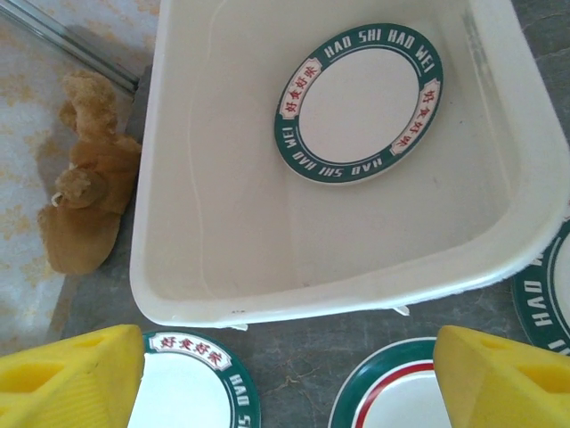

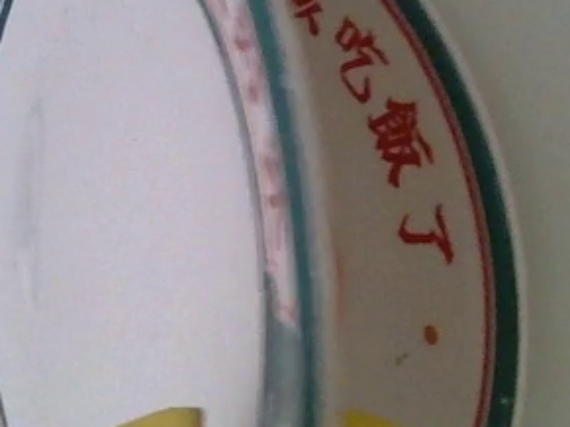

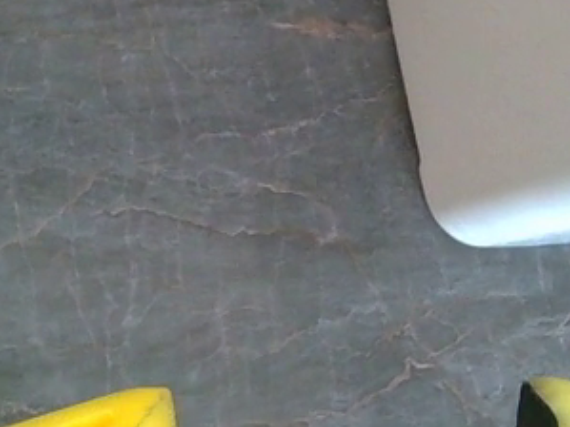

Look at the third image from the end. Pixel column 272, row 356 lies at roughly 349 mm from the camera.
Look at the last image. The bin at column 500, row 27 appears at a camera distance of 283 mm.
